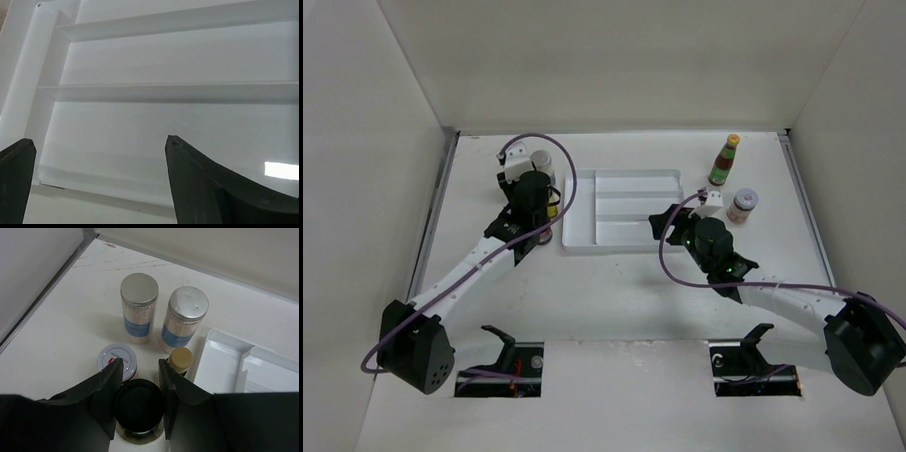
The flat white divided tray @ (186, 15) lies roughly 205mm from the fingertips.
